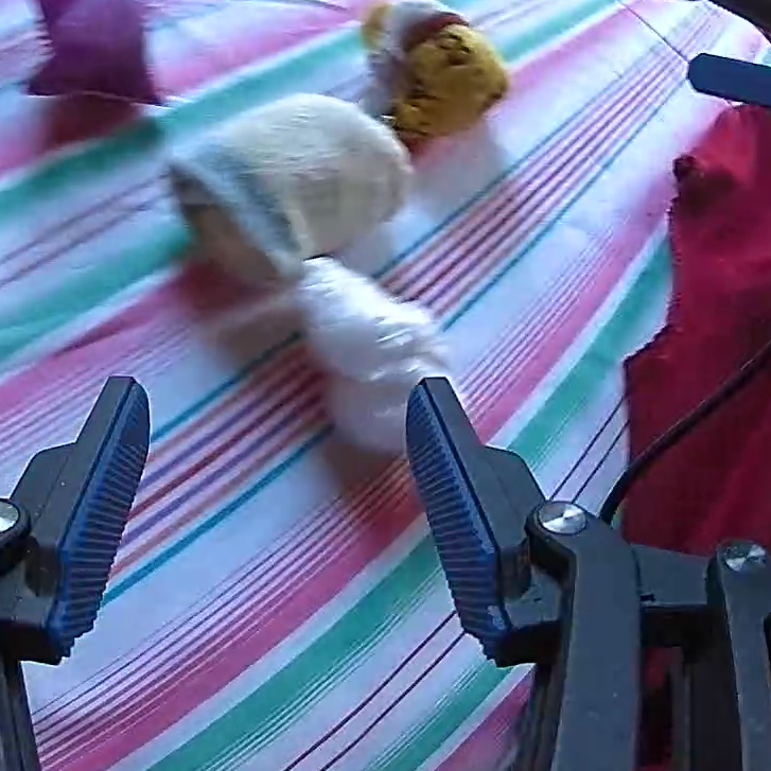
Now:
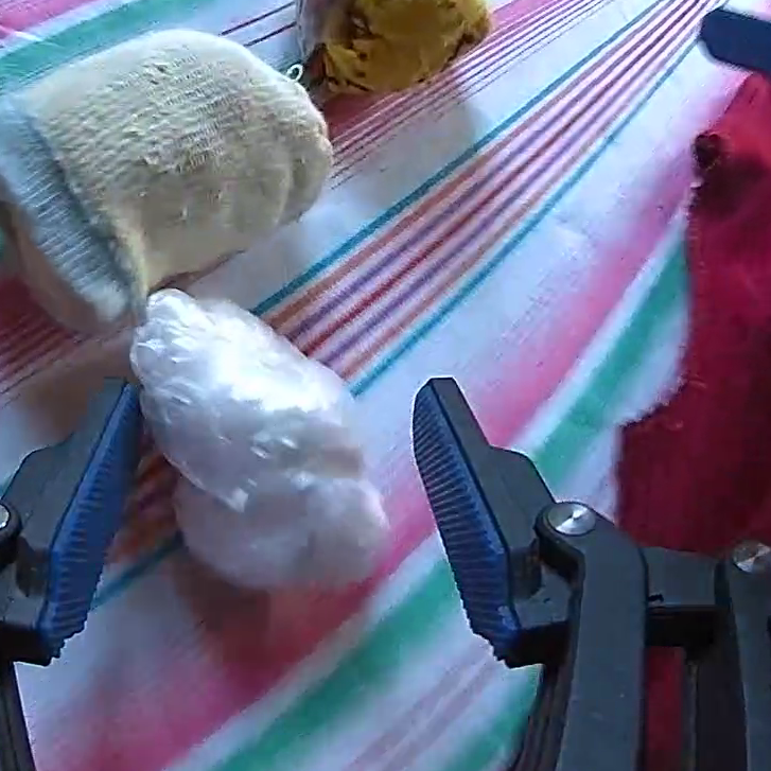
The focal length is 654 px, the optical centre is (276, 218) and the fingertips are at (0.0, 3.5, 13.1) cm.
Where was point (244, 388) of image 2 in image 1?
[373, 311]
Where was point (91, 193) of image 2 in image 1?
[271, 194]
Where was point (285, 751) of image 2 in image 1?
[394, 605]
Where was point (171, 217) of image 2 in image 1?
[320, 210]
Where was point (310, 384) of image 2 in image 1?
[413, 312]
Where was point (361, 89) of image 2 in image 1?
[422, 134]
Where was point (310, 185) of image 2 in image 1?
[399, 195]
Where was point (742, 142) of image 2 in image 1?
[714, 162]
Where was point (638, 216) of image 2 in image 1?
[631, 221]
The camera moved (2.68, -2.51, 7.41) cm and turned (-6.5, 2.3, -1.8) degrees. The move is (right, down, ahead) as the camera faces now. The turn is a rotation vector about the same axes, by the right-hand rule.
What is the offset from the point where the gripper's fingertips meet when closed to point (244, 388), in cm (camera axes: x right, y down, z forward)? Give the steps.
Same point in image 1: (373, 311)
Lens distortion: small
Without the rotation = (373, 311) rotated by (6.5, -2.3, 1.8) degrees = (344, 238)
Disparity in y = 238 − 388 = -150 px
Pixels from centre = 238 − 218 = 20 px
Depth = (focal length × move down − pixels from centre × move ahead) / disparity = (654 × (-2.51) − 20 × 7.41) / (-150) = (-1641.54 − 148.2) / (-150) = -1789.74 / (-150) = 11.9 cm
Right of the camera = (x − centre x) × depth / focal length = (244 − 276) × 11.9 / 654 = -0.6 cm
Down from the camera = (y − centre y) × depth / focal length = (388 − 218) × 11.9 / 654 = 3.1 cm
From the fingertips = (right, down, depth) − fingertips = (-0.6, 3.1, 11.9) − (0.0, 3.5, 13.1) = (-0.6, -0.4, -1.2) cm
Between the fingers? yes
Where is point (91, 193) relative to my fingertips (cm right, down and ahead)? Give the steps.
Same point in image 1: (271, 194)
Lens distortion: small
Without the rotation = (271, 194) rotated by (6.5, -2.3, 1.8) degrees = (246, 118)
Disparity in x = 246 − 91 = 155 px
Pixels from centre = 246 − 276 = -30 px
Depth = (focal length × move right − pixels from centre × move ahead) / disparity = (654 × 2.68 − (-30) × 7.41) / 155 = (1752.72 − (-222.3)) / 155 = 1975.02 / 155 = 12.7 cm
Right of the camera = (x − centre x) × depth / focal length = (91 − 276) × 12.7 / 654 = -3.6 cm
Down from the camera = (y − centre y) × depth / focal length = (193 − 218) × 12.7 / 654 = -0.5 cm
From the fingertips = (right, down, depth) − fingertips = (-3.6, -0.5, 12.7) − (0.0, 3.5, 13.1) = (-3.6, -4.0, -0.4) cm
Between the fingers? no
